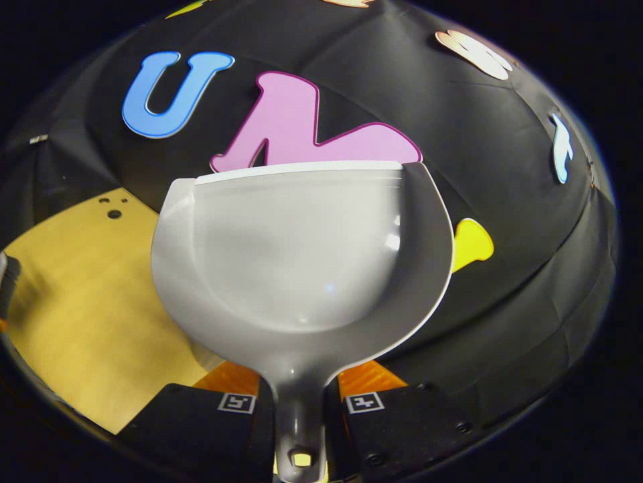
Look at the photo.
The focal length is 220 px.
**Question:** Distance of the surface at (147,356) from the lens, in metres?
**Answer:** 0.211

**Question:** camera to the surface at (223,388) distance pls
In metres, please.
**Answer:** 0.066

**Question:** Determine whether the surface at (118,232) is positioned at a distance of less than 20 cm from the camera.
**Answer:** No.

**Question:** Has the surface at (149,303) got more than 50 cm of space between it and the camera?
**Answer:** No.

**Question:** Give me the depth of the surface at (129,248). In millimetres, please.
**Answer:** 351

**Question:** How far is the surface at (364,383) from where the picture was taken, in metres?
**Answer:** 0.076

